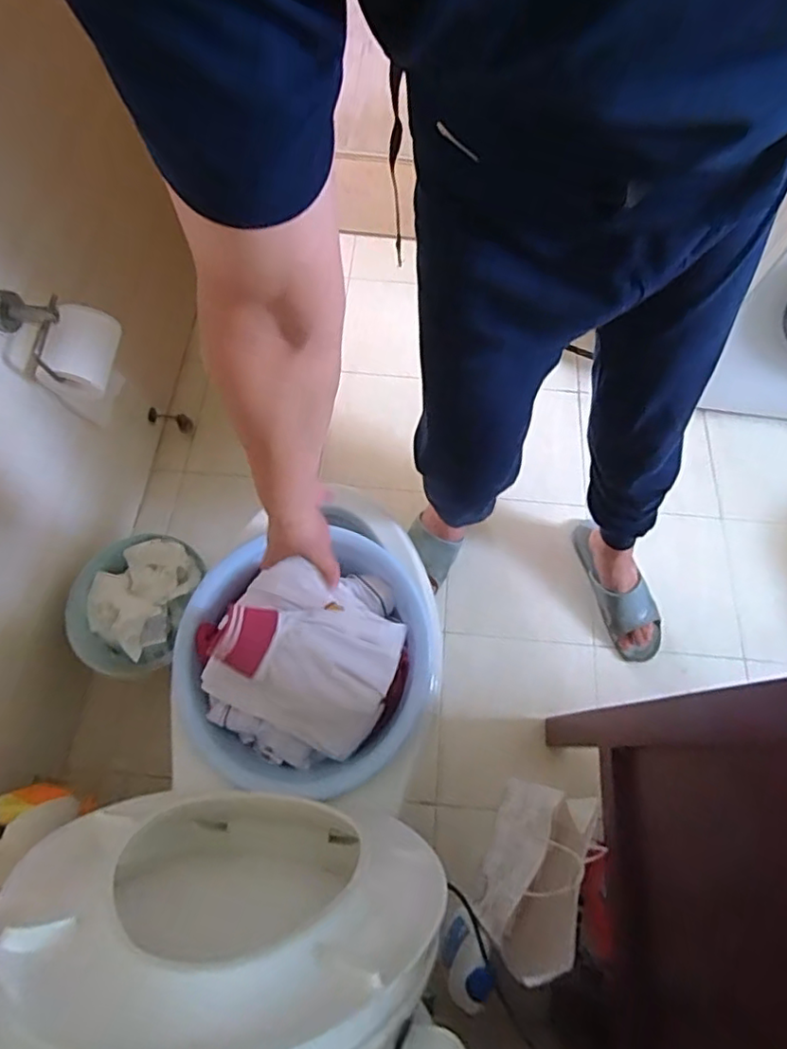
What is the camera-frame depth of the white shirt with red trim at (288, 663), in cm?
75.4
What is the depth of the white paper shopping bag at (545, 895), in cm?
89.1
